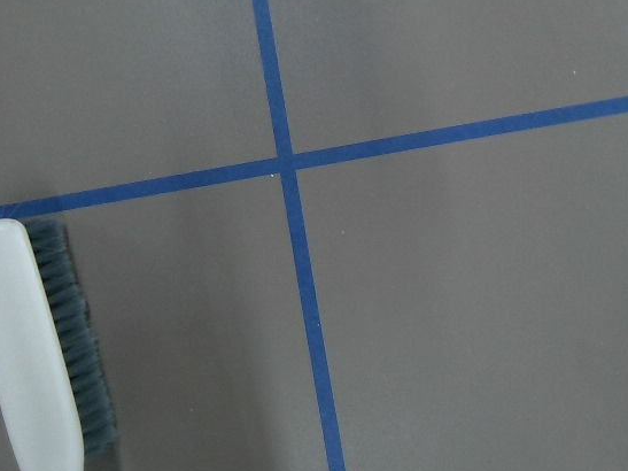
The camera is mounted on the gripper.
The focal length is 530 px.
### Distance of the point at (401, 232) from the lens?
approx. 328 millimeters

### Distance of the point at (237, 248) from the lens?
approx. 330 millimeters

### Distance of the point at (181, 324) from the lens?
approx. 329 millimeters

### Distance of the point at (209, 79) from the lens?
approx. 333 millimeters

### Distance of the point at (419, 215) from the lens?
approx. 329 millimeters

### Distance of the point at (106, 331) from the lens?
approx. 330 millimeters

